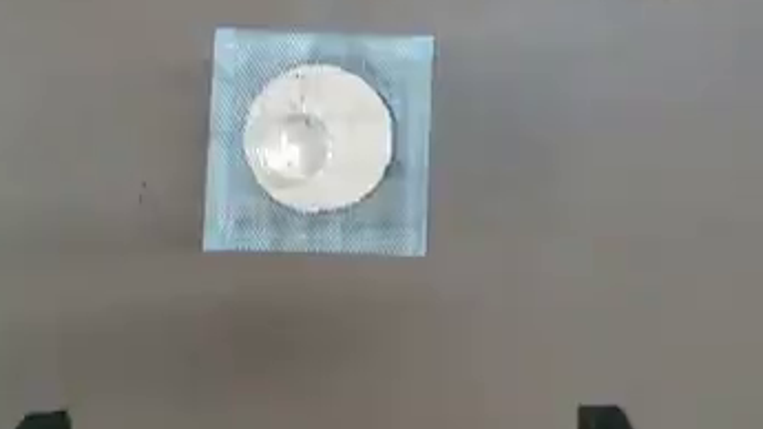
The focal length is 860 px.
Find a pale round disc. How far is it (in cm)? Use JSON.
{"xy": [317, 122], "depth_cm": 47.8}
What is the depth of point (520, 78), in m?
0.603
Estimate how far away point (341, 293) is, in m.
0.608
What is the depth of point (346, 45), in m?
0.485
